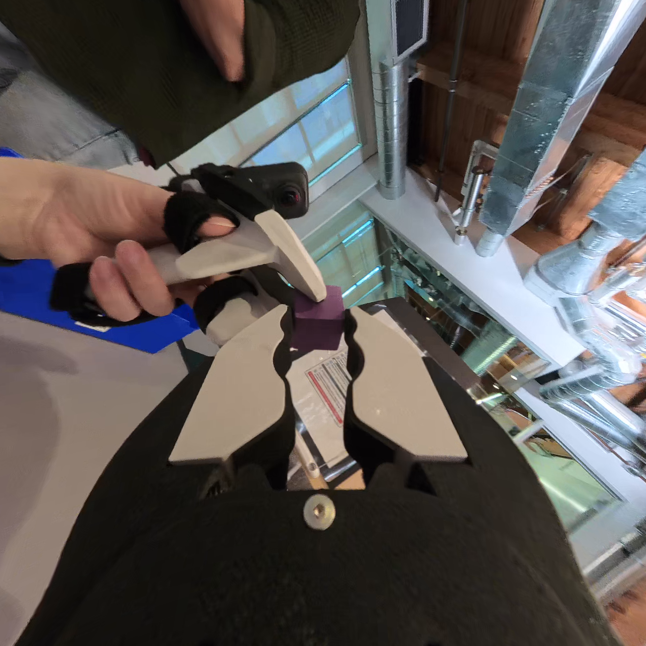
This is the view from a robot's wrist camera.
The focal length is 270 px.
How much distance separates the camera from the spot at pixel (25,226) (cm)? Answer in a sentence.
The spot at pixel (25,226) has a depth from the camera of 15.7 centimetres.
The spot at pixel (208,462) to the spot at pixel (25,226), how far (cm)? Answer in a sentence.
The estimated distance from the spot at pixel (25,226) to the spot at pixel (208,462) is 19.5 centimetres.
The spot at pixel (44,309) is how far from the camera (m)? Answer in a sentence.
The spot at pixel (44,309) sits 0.342 metres from the camera.
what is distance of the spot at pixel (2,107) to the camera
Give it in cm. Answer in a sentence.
In this image, the depth of the spot at pixel (2,107) is roughly 39.1 centimetres.
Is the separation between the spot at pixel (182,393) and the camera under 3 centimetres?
no
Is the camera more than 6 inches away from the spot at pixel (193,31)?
yes
